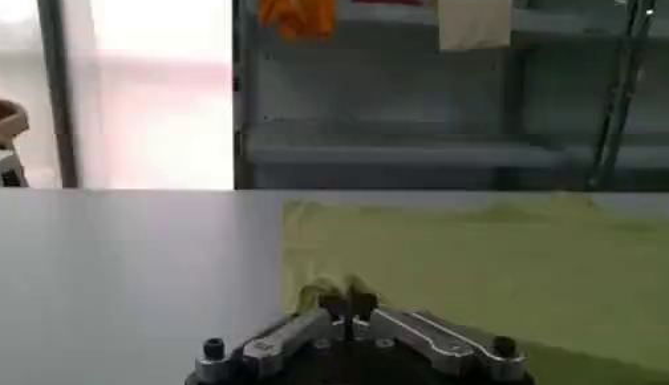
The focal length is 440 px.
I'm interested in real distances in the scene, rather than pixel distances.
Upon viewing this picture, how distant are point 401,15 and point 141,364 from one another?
3.463 feet

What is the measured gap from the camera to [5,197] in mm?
528

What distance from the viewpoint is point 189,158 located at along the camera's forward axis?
1702 mm

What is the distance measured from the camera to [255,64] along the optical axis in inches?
56.10

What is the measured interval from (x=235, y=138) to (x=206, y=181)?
77.4 centimetres

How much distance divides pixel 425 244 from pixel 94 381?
32.3 centimetres

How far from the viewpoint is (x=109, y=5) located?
1.52 metres

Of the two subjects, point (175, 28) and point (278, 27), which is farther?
point (175, 28)

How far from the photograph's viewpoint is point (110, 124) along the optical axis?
164.2cm

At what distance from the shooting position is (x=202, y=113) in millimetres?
1655

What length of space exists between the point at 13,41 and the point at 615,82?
6.359ft

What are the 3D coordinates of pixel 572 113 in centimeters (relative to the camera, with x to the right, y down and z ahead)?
(81.1, -26.9, 151.7)

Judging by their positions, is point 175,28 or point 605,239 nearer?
point 605,239

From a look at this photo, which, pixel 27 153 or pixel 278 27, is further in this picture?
pixel 27 153

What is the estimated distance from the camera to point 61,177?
5.493 ft

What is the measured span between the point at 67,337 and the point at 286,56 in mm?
1269

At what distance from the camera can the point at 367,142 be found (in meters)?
1.24

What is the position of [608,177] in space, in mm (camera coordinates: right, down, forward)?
(734, -41, 1195)

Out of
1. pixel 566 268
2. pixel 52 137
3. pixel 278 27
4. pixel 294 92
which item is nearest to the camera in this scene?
pixel 566 268

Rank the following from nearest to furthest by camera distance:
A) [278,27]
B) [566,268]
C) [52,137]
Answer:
[566,268]
[278,27]
[52,137]

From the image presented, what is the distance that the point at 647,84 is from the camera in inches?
65.30

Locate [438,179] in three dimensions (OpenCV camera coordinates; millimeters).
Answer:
(376, -46, 1603)

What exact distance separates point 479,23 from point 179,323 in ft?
3.55
